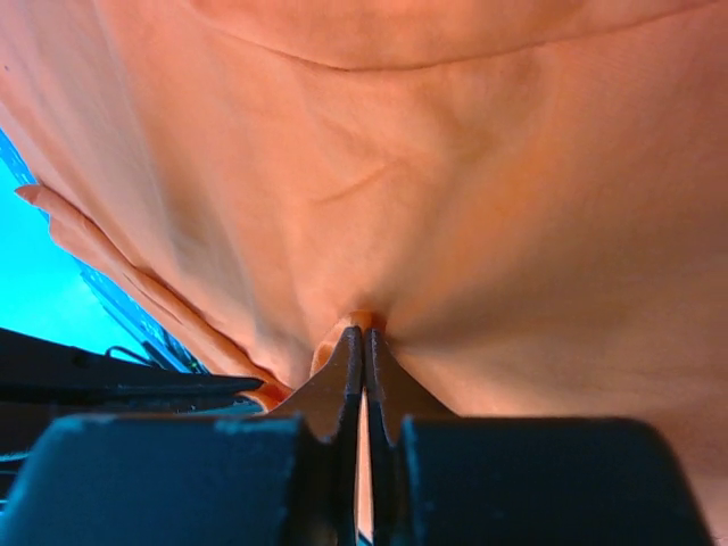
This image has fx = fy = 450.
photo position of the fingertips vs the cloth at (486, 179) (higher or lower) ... lower
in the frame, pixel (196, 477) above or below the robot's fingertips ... below
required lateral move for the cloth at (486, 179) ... right
